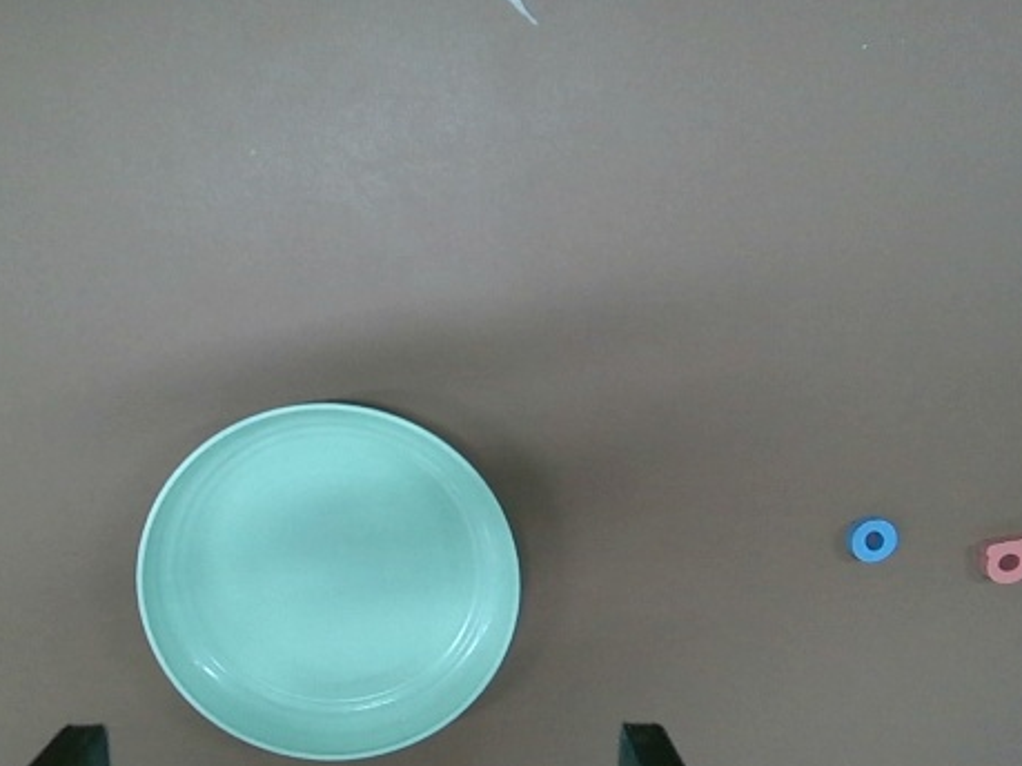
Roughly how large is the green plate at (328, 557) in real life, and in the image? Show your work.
True size ≈ 19.8 cm
Edges: (139, 581), (517, 581)
Apparent size = 517 − 139 = 378 px
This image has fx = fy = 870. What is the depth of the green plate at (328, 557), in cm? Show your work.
Distance from the camera = focal length × true size / apparent size = 870 × 19.8 / 378 = 45.6 cm
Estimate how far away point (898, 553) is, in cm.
47.4
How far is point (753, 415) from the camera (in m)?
0.458
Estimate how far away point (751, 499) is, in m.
0.468
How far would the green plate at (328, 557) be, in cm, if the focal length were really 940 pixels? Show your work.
Distance from the camera = focal length × true size / apparent size = 940 × 19.8 / 378 = 49.2 cm
